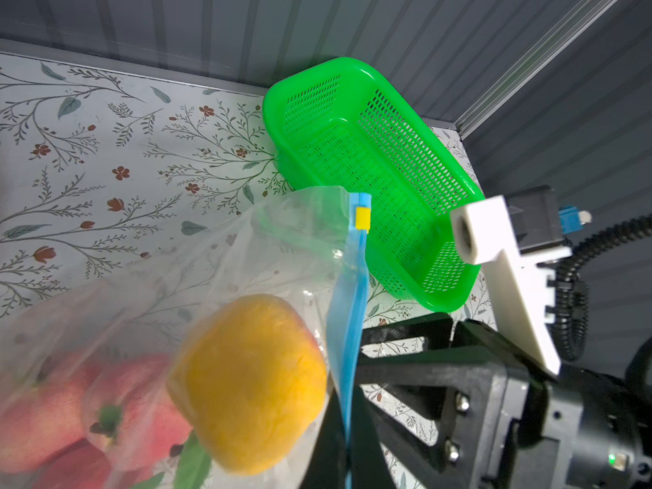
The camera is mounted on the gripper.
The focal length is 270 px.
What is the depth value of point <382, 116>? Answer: approximately 490 mm
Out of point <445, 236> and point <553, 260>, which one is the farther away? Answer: point <445, 236>
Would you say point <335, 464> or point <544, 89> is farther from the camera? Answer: point <544, 89>
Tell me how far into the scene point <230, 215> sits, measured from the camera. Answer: approximately 378 mm
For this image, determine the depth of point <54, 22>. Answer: approximately 349 mm
